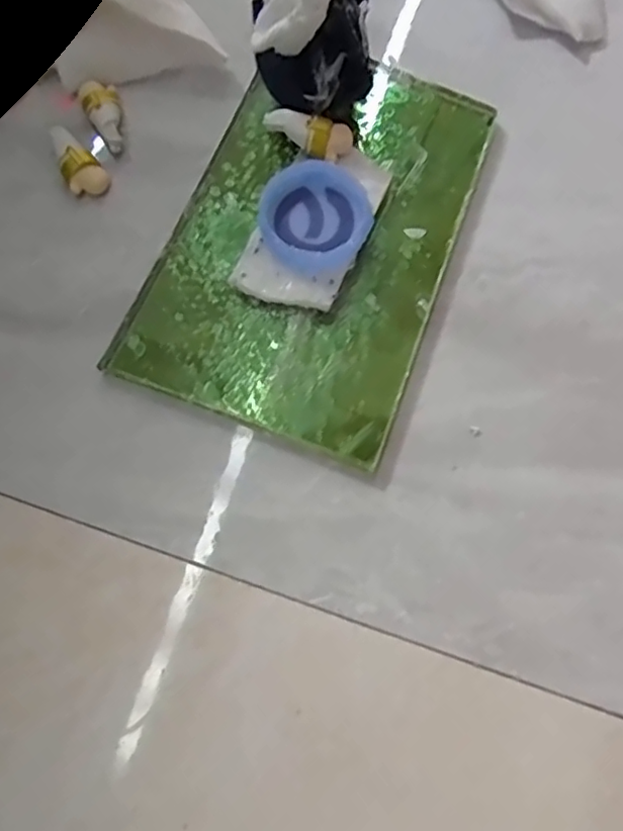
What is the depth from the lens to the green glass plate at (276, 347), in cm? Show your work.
Edge pixels: (383, 66), (247, 425)
Physical span parallel to the image plane ≈ 9.6 cm
Span in pixels = √((383 - 247)² + (425 - 66)²) = 384 px
Focal length ≈ 600 px
Depth = focal length · physical span / span in pixels = 600 · 9.6 / 384 = 15.0 cm
